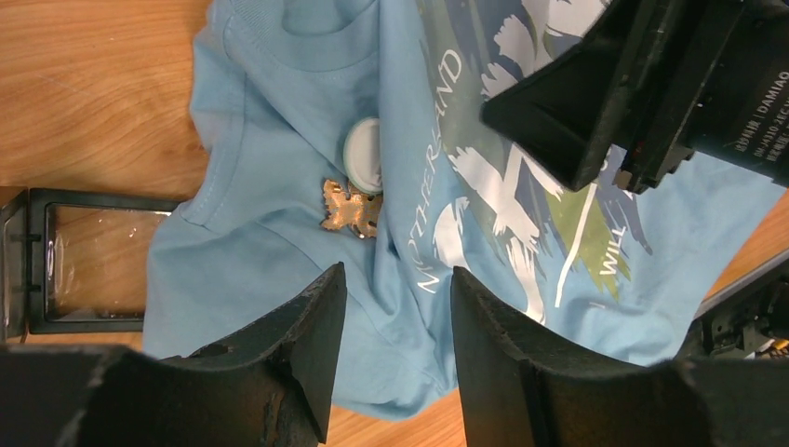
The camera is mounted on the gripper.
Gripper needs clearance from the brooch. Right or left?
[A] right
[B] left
A
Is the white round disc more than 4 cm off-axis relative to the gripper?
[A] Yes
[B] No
B
